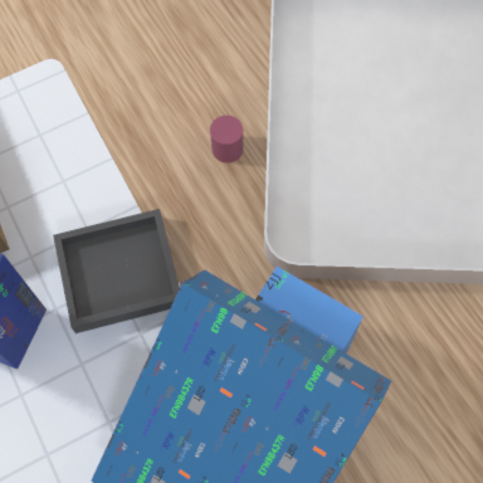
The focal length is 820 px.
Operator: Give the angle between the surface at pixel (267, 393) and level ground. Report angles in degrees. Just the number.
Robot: 38
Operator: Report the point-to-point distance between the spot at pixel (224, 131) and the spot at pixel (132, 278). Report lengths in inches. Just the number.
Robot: 4.9
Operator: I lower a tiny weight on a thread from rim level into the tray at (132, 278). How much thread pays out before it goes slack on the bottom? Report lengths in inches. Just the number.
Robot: 0.4
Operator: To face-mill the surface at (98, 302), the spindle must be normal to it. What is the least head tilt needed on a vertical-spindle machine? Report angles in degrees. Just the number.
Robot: 0
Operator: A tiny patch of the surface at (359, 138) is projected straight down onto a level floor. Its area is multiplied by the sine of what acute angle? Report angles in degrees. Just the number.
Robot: 90
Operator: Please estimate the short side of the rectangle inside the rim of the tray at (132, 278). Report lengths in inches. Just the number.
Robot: 2.4
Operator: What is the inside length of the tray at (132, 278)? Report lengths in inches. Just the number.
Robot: 2.7
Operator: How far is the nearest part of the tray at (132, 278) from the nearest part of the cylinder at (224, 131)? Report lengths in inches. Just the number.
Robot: 2.4
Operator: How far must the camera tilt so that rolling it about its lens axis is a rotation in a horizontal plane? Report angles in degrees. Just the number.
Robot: 22
